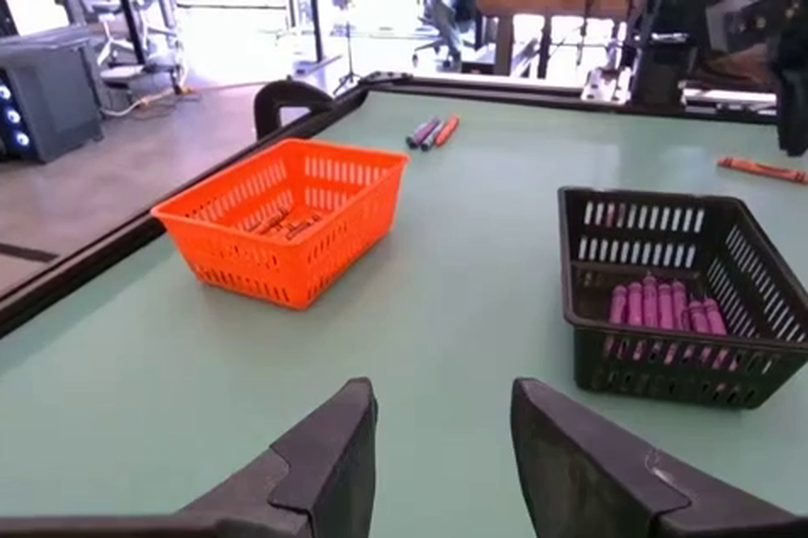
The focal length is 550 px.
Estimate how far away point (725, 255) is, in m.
0.356
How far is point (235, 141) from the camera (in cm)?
279.9
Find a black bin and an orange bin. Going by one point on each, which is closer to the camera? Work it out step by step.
Black bin: pixel (690, 238), depth ≈ 37.2 cm
Orange bin: pixel (321, 194), depth ≈ 46.2 cm
Comparison: 37.2 < 46.2
Closer: black bin
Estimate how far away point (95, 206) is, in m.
2.217
